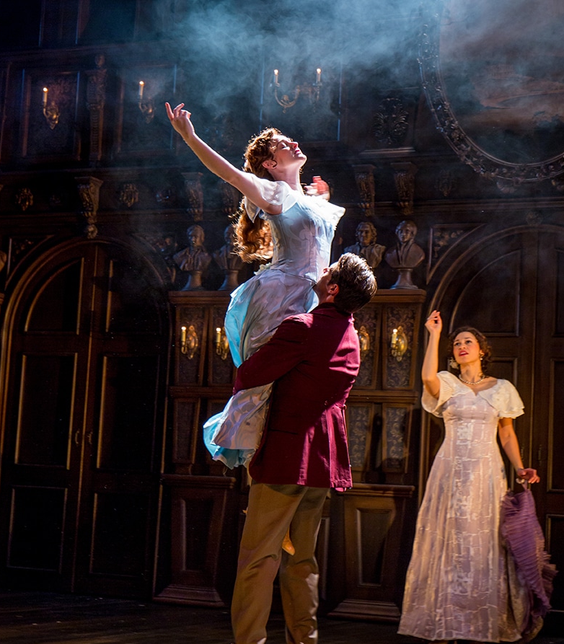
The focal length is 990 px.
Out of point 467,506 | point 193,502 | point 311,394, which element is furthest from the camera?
point 193,502

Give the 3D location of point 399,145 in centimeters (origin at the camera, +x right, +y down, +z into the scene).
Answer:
(74, -111, 616)

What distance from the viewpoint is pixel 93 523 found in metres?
6.66

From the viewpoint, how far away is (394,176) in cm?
616

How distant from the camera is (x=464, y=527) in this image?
513 cm

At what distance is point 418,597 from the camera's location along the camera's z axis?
516 centimetres

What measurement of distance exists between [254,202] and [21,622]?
3.00 metres

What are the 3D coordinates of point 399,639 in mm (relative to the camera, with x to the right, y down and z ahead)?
(620, 1678, 5216)

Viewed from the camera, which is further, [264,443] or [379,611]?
[379,611]

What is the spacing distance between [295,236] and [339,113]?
10.2 ft

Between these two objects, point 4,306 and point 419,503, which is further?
point 4,306

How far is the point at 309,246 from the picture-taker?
11.3 feet

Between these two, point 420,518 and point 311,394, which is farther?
point 420,518

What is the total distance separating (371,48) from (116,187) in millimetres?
1982

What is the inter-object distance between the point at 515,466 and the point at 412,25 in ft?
9.32

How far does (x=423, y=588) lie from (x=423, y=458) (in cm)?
98

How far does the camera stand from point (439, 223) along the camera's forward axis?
20.1 ft

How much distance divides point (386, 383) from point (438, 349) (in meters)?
0.43

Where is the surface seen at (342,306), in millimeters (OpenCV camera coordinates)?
(203, -51, 3318)

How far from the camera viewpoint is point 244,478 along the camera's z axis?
6.30 meters

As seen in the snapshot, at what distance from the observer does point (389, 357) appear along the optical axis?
606cm

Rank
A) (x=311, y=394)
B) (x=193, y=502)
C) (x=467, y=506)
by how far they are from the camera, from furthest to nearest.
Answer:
(x=193, y=502) → (x=467, y=506) → (x=311, y=394)

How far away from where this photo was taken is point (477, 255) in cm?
603
